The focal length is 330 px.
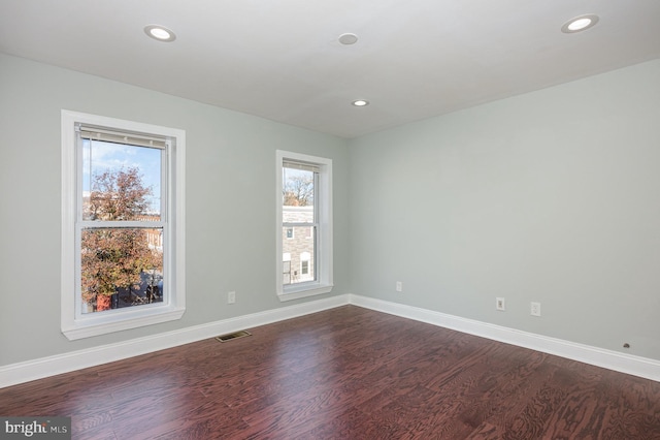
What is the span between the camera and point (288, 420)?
2.11 meters

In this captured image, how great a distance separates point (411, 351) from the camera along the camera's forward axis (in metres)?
3.23

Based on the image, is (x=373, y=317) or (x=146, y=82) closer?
(x=146, y=82)

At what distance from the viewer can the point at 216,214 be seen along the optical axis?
3.70 m

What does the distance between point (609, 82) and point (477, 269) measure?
205 cm

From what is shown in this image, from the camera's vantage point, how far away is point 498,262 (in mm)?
3525

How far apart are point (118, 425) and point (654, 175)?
167 inches

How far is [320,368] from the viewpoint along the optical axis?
2861 millimetres

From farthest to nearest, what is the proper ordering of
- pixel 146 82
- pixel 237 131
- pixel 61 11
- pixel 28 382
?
pixel 237 131 > pixel 146 82 > pixel 28 382 > pixel 61 11

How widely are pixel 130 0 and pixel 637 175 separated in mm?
3855

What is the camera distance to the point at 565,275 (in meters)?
3.08

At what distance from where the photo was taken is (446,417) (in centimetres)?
215

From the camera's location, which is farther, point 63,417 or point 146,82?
point 146,82

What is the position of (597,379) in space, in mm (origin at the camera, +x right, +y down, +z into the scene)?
(2112, 1258, 2643)

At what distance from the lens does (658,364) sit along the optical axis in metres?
2.62

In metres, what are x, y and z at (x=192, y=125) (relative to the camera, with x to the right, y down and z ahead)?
(-1.45, -0.99, 3.53)

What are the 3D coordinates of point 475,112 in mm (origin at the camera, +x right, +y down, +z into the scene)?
(1622, -1198, 3723)

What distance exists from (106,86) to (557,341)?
4723mm

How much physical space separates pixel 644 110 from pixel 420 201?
2175 mm

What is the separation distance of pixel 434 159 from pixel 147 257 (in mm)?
3390

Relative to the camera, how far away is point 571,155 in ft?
10.0

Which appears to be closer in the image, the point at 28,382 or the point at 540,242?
the point at 28,382

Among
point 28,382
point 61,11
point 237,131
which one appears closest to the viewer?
point 61,11
